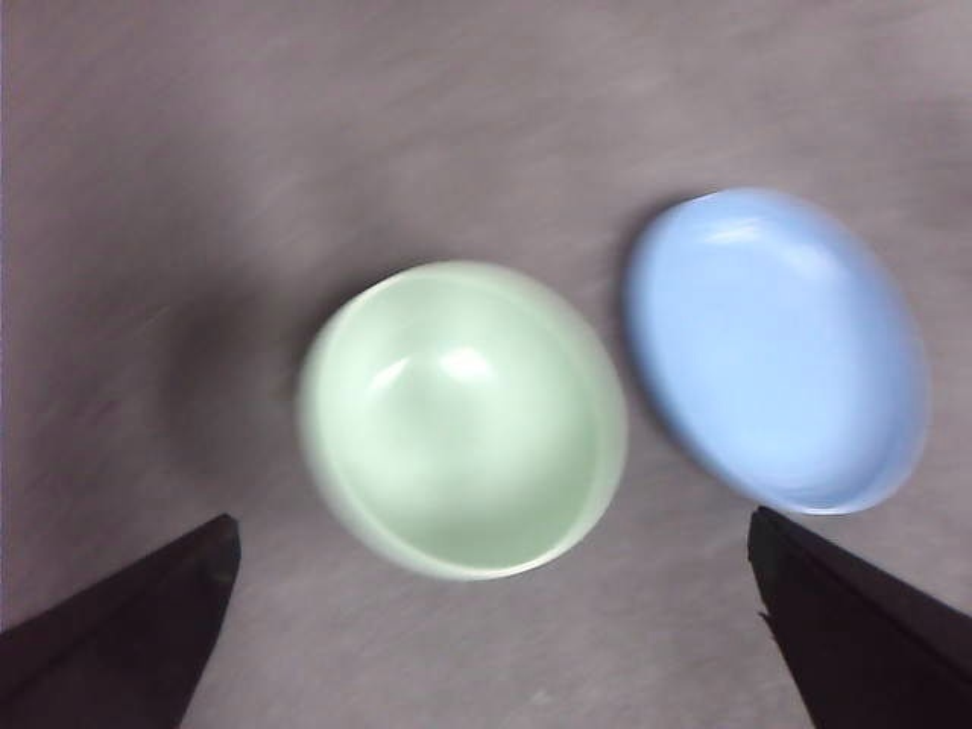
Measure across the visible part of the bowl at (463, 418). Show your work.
Actual size: about 13.9 cm
Edges: (390, 276), (536, 567)
Size in the image = sqrt((536 - 390)^2 + (567 - 276)^2) = 326 px
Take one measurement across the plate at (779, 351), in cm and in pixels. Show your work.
Actual size: about 20.4 cm
Edges: (695, 197), (862, 510)
Size in the image = sqrt((862 - 695)^2 + (510 - 197)^2) = 355 px
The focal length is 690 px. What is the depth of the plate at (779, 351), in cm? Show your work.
Depth = focal length * actual size / size in the image = 690 * 20.4 / 355 = 39.7 cm
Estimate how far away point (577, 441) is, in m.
0.340
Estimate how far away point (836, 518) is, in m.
0.412
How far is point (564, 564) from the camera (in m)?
0.345
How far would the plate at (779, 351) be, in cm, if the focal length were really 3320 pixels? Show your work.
Depth = focal length * actual size / size in the image = 3320 * 20.4 / 355 = 190.8 cm
